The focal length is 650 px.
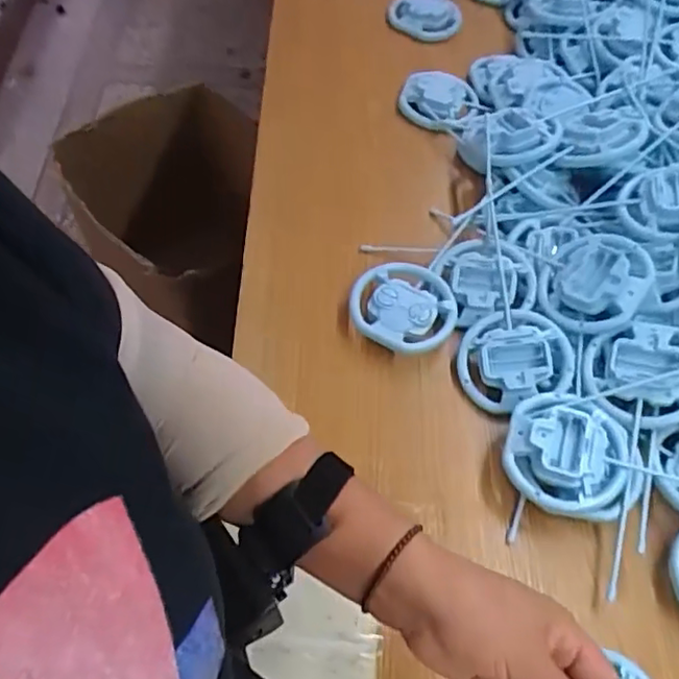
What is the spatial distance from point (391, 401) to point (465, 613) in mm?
326

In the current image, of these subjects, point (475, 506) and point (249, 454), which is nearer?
point (249, 454)

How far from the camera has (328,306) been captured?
1.264m

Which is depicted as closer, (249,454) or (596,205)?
(249,454)

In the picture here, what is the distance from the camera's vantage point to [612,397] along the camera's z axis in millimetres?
580

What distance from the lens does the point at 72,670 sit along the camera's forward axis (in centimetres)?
17.4

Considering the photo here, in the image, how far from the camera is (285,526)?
0.360 metres

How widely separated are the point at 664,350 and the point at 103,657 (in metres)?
0.536

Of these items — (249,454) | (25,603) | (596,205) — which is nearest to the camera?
(25,603)

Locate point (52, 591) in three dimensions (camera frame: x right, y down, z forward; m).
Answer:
(-0.077, 0.068, 0.175)

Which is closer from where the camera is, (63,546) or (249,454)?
(63,546)

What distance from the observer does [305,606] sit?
506 millimetres

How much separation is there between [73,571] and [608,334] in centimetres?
54.3

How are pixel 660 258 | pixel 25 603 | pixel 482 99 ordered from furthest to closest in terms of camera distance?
pixel 482 99
pixel 660 258
pixel 25 603

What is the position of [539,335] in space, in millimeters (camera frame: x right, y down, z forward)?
(190, -4, 618)

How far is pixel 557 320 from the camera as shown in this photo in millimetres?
635

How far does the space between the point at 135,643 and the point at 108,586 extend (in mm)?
18

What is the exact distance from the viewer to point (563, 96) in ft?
2.556

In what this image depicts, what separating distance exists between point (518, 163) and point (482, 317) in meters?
0.198

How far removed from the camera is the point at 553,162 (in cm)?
70.7

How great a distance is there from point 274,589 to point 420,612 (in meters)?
0.085

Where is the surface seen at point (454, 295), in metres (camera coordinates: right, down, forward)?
(0.117, -0.045, 0.661)

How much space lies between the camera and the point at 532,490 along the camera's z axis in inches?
21.04
